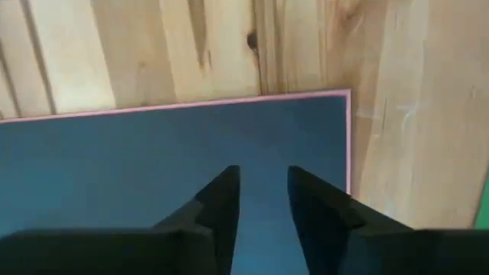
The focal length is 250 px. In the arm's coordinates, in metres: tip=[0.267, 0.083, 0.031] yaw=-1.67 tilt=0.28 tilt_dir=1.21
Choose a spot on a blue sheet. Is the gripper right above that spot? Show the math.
Blue sheet: pixel (153, 153)
Spot straight below the gripper: (278, 152)
Gap right in the picture ≈ -0.081 m
Gap up in the picture ≈ -0.007 m
Picture right, in the arm's axes = (cos(yaw), sin(yaw)) = (cos(-1.67), sin(-1.67)) = (-0.099, -0.995)
Picture up, in the arm's axes = (-sin(yaw), cos(yaw)) = (0.995, -0.099)
Move = gap right × picture right + gap up × picture up = -0.081 × (-0.099, -0.995) + (-0.007) × (0.995, -0.099) = (0.001, 0.081) m
Goal = tip + move = (0.267, 0.083) + (0.001, 0.081) = (0.268, 0.164) m
Length of the move = √(0.001² + 0.081²) = 0.081 m
Lined up (within 0.02 m)? 0.081 ≥ 0.02, so no
